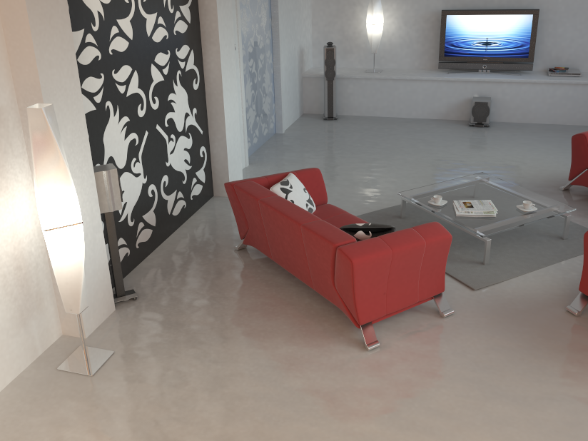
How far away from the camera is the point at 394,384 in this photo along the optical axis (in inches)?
159

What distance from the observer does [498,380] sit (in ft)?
13.3

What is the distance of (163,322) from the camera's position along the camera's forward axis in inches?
186

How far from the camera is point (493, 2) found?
9379 mm

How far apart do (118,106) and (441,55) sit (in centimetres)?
612

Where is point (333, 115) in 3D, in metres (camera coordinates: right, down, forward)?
(0.62, -1.64, 9.83)

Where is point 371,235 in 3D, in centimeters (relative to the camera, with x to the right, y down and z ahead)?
(55, 11, 451)

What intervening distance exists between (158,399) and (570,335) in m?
2.83

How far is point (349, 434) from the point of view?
3.64m

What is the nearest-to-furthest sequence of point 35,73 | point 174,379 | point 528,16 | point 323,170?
1. point 35,73
2. point 174,379
3. point 323,170
4. point 528,16

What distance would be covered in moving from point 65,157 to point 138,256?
1.96 m

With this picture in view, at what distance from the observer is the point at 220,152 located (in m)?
6.82

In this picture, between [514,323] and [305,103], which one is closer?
[514,323]

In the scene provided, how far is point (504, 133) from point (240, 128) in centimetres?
384

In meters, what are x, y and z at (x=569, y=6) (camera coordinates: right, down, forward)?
(3.96, -3.08, 9.12)

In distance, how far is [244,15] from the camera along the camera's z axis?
7662 millimetres

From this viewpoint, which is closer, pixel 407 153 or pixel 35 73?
pixel 35 73

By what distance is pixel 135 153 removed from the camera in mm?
5349

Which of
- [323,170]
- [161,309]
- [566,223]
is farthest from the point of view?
[323,170]

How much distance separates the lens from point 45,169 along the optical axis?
3.65 metres

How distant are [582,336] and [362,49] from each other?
6.81 metres

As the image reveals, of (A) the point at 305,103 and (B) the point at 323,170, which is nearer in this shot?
(B) the point at 323,170

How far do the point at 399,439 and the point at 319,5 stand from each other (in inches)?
316
